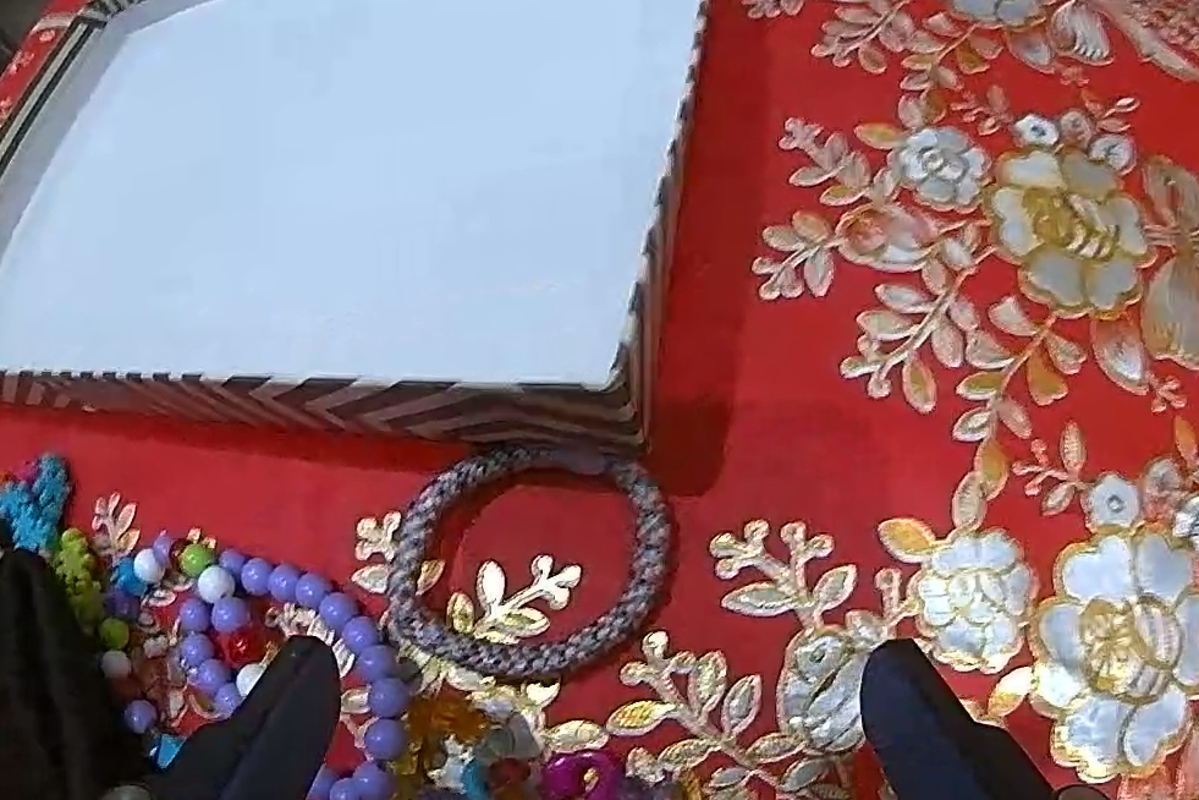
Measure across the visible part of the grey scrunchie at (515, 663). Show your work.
Physical span: about 5.9 cm
Edge pixels: (397, 533), (660, 592)
Span in the image = sqrt((660 - 397)^2 + (592 - 533)^2) = 270 px
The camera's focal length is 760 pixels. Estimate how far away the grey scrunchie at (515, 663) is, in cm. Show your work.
Depth = focal length * physical span / span in the image = 760 * 5.9 / 270 = 16.6 cm
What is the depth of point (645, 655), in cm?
15.4
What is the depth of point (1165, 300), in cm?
14.9
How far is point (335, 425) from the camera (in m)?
0.176
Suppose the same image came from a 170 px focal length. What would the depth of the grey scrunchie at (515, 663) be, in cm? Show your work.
Depth = focal length * physical span / span in the image = 170 * 5.9 / 270 = 3.7 cm
